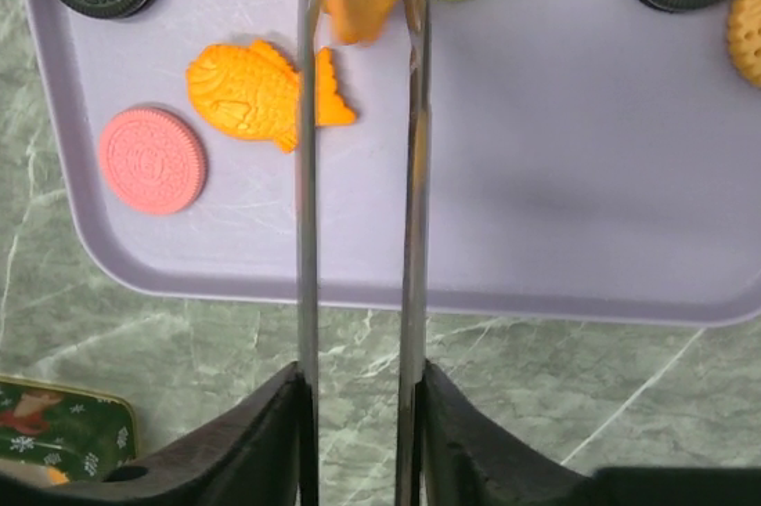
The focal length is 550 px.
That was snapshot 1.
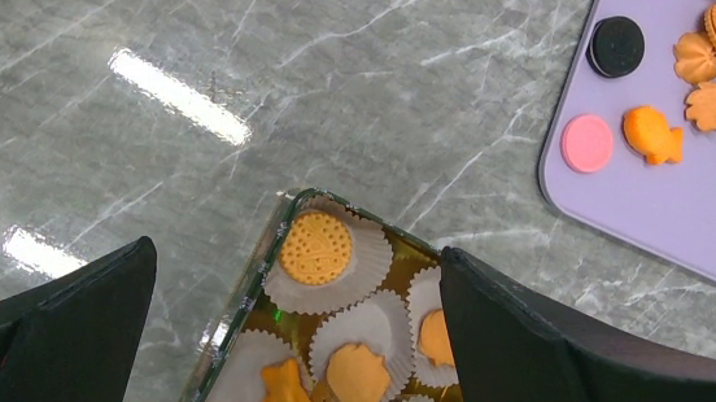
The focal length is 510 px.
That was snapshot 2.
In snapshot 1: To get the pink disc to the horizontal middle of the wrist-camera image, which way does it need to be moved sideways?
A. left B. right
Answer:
B
